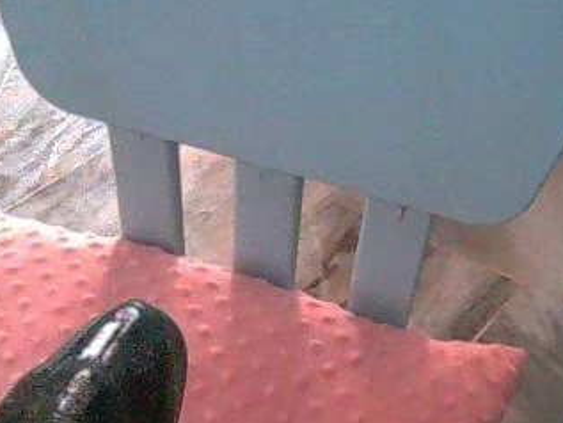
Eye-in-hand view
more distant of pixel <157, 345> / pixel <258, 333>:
pixel <258, 333>
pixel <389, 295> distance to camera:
0.478 metres
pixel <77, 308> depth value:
0.474 metres
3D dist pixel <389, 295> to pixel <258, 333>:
0.093 metres
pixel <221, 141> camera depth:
0.450 metres
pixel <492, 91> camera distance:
0.365 metres
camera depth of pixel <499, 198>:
0.400 metres
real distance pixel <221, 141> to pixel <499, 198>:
0.170 metres
